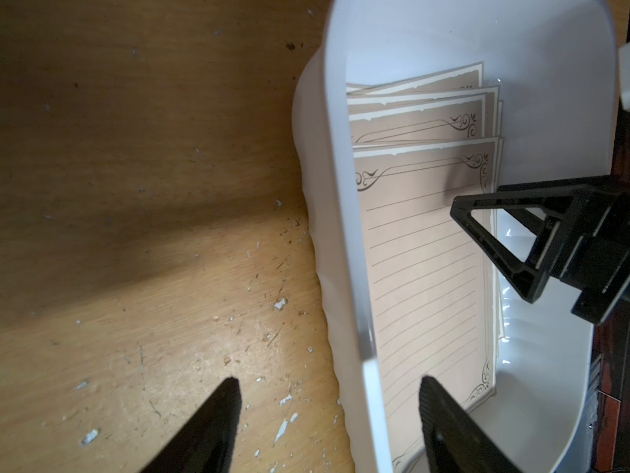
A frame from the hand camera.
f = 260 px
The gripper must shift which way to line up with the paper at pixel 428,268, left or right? right
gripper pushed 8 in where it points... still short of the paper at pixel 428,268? no
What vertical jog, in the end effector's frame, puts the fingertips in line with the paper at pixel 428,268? 1.1 in down
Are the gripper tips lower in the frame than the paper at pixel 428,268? yes
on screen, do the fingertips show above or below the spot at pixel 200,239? below
